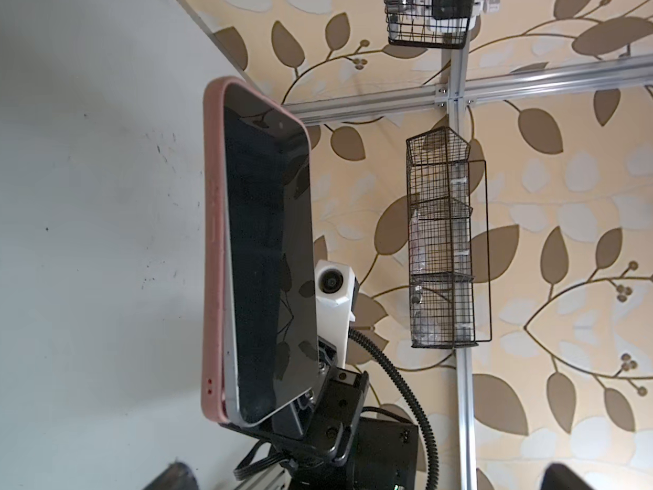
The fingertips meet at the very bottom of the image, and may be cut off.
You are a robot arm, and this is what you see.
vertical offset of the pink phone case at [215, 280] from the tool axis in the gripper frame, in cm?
Move 2.1 centimeters up.

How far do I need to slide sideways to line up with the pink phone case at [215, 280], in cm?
Approximately 6.5 centimeters to the left.

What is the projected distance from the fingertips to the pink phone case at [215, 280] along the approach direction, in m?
0.076 meters or so.

